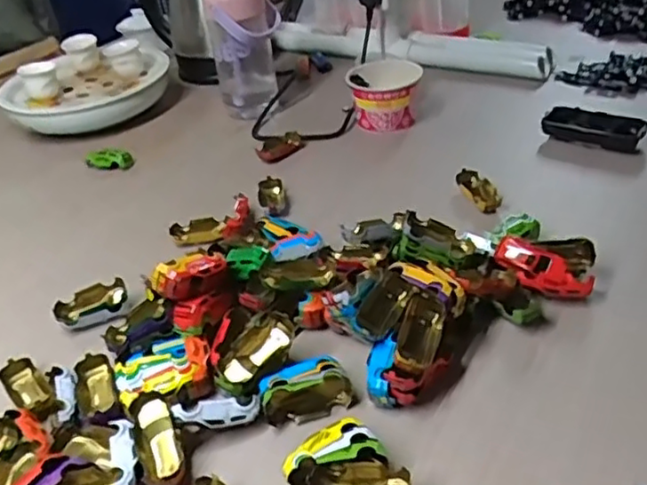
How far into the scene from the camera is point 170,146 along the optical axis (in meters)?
0.887

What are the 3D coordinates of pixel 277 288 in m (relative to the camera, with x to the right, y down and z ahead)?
(-0.039, 0.039, 0.557)

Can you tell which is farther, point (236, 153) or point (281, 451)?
point (236, 153)

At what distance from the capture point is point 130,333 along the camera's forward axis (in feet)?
1.772

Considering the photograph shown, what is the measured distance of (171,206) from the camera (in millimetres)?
835

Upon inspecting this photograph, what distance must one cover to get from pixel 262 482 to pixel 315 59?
2.437 ft

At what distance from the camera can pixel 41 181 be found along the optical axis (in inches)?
34.15

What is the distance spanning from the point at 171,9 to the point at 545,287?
0.785 m

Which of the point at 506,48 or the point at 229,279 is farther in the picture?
the point at 506,48

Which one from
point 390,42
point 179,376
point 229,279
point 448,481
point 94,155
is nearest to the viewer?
point 448,481

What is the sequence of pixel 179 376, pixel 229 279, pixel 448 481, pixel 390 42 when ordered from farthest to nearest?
pixel 390 42, pixel 229 279, pixel 179 376, pixel 448 481

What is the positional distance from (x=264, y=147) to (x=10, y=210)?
344mm

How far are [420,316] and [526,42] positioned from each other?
19.31 inches

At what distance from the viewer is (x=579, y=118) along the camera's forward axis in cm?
70.1

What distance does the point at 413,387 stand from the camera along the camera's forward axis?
46.1 centimetres

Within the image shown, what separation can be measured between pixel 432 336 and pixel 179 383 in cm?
19.5

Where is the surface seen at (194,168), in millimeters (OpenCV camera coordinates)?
(-171, -98, 861)

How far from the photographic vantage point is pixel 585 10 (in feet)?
2.914

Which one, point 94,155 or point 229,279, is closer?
point 229,279

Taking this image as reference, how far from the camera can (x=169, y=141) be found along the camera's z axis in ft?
2.921

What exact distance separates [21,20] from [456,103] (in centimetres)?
185.9

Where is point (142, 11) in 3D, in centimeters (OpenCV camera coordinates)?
(-30.4, -38.8, 109.3)

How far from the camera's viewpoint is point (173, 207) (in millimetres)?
835
